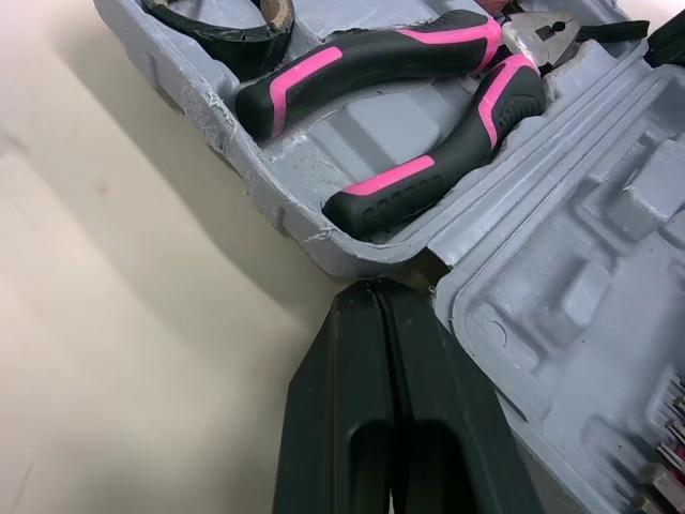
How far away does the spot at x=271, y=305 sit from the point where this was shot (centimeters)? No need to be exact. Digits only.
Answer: 10
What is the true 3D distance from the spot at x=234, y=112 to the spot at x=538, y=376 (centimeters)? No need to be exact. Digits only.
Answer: 9
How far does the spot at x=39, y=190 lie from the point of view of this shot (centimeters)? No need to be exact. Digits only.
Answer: 10
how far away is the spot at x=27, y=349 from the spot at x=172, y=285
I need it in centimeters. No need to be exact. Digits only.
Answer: 3
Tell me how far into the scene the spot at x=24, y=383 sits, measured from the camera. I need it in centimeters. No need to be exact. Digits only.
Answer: 8
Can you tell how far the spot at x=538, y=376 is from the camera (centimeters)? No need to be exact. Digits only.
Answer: 10
